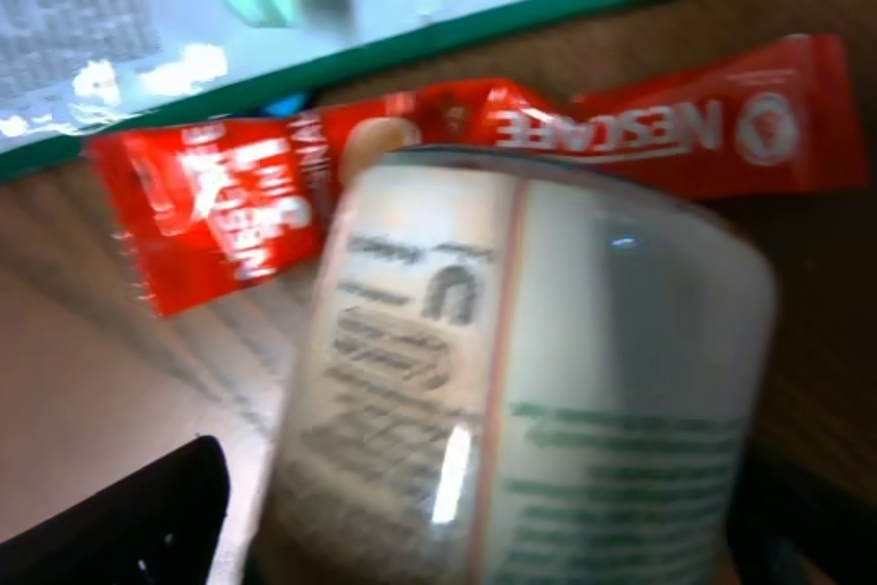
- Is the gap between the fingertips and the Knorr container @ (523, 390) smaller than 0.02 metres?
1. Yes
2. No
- 2. No
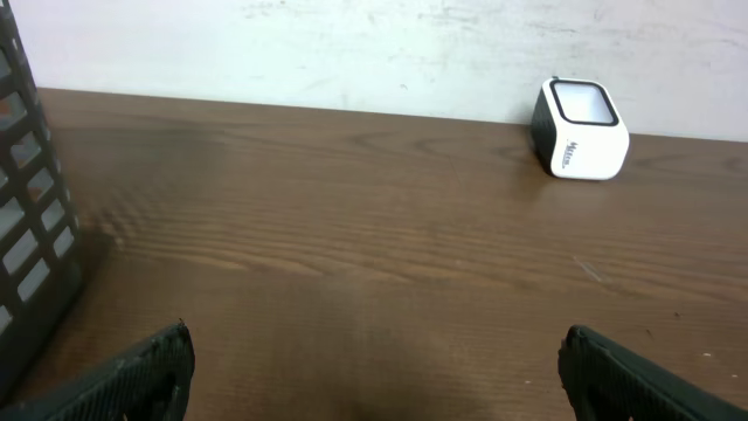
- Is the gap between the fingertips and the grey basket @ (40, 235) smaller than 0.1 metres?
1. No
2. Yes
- 1. No
